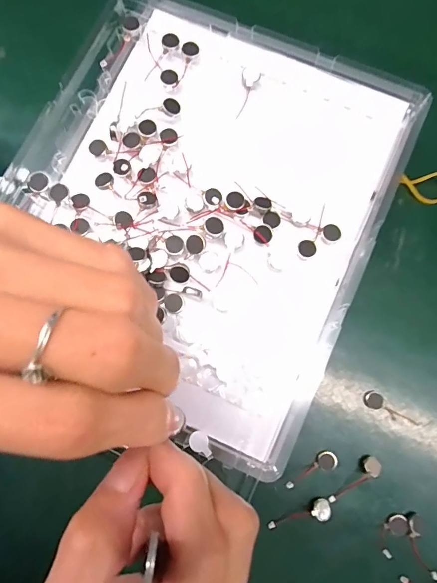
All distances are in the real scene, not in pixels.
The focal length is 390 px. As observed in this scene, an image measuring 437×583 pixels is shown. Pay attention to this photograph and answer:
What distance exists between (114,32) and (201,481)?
22.6cm

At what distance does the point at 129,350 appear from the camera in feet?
0.281

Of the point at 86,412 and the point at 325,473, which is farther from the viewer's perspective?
the point at 325,473

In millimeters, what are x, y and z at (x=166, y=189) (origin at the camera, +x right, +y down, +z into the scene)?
(-27, -52, 197)

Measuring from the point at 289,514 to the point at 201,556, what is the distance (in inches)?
5.24

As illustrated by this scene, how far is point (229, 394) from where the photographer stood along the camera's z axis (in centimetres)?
18.4

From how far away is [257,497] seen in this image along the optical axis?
0.209 meters

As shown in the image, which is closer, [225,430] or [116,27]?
[225,430]

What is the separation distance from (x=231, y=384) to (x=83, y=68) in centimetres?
18.0

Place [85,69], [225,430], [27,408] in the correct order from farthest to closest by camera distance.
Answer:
[85,69], [225,430], [27,408]

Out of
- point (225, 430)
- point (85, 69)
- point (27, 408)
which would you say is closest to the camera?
point (27, 408)

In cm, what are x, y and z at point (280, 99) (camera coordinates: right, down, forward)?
(3.5, -10.8, 21.7)

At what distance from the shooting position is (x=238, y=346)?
0.188m

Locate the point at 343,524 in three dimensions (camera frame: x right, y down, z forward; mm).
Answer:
(67, 125, 207)

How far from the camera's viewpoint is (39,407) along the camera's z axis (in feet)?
0.263

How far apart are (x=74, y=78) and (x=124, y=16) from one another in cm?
4.7

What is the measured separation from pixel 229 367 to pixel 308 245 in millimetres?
71

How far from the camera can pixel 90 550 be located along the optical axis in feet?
0.311

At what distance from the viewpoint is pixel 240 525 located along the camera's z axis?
107 mm

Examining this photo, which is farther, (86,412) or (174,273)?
(174,273)

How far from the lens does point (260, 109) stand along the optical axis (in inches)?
8.70

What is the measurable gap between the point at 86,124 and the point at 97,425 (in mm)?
179

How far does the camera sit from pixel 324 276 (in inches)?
7.74
